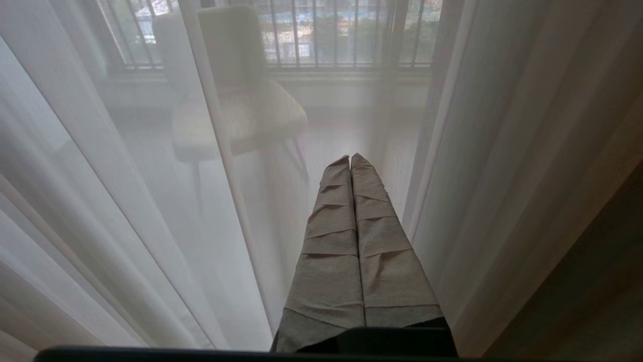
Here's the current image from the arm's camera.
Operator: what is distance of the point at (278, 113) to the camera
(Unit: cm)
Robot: about 55.9 centimeters
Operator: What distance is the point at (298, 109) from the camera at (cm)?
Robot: about 55.0 centimeters
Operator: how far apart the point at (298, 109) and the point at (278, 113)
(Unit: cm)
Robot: about 3.7 centimeters
